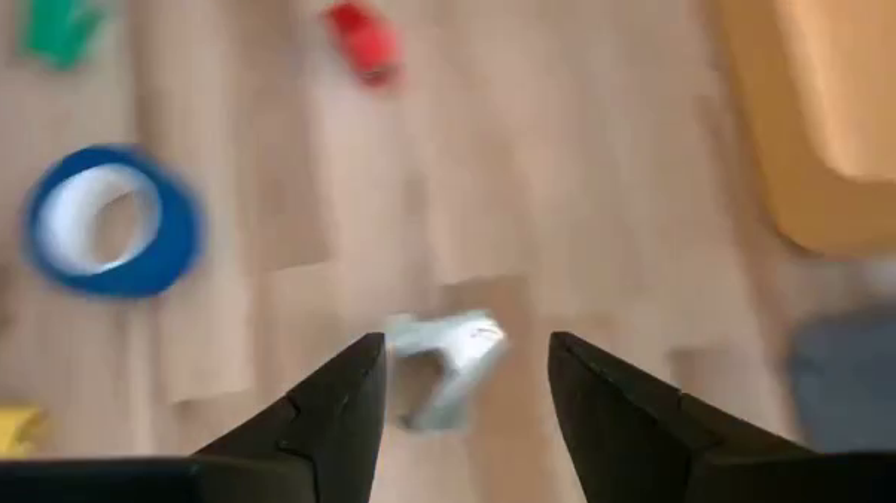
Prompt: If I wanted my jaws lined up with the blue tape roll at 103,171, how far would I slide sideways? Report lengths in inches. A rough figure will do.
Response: Left by 6 in.

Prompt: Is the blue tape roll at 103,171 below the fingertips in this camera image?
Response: No.

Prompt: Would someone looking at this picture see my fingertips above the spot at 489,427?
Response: Yes.

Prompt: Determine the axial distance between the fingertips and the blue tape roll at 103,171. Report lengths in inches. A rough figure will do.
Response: 4 in.

